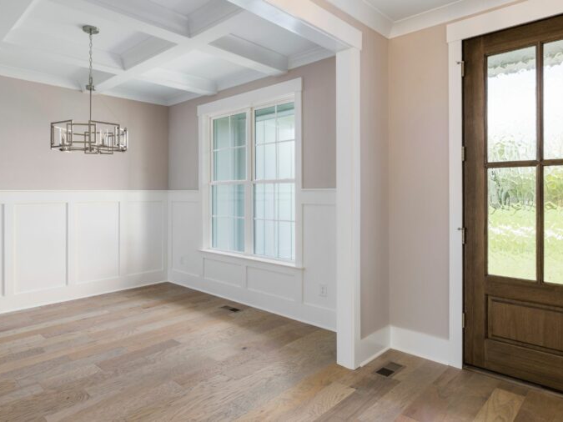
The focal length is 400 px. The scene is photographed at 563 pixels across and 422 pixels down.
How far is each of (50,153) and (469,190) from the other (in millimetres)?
4520

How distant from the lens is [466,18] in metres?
2.97

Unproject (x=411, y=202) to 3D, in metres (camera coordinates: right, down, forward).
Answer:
(1.05, -0.07, 3.28)

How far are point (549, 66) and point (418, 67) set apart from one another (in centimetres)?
87

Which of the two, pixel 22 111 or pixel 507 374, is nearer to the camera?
pixel 507 374

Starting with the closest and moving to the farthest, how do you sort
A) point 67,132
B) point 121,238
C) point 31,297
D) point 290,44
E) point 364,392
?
point 364,392 → point 67,132 → point 290,44 → point 31,297 → point 121,238

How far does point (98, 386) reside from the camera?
8.86ft

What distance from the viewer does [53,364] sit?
3.05 metres

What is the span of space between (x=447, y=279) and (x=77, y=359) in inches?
118

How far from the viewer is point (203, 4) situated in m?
3.06

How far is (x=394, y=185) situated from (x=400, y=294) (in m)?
0.91

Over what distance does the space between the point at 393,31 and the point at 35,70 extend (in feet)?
12.7

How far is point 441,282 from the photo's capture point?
3133mm

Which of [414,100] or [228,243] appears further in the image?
[228,243]

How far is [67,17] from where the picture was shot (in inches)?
124

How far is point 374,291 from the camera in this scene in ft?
10.6

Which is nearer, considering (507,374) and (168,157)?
(507,374)

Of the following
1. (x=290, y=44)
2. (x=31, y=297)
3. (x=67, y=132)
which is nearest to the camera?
(x=67, y=132)

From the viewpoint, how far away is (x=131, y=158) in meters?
5.47

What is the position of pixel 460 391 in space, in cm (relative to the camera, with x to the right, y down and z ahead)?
(119, 120, 270)

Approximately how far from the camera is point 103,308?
4530 millimetres

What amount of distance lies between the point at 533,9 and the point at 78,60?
386 cm

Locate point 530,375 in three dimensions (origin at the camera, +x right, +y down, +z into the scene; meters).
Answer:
(1.68, 1.12, 2.79)
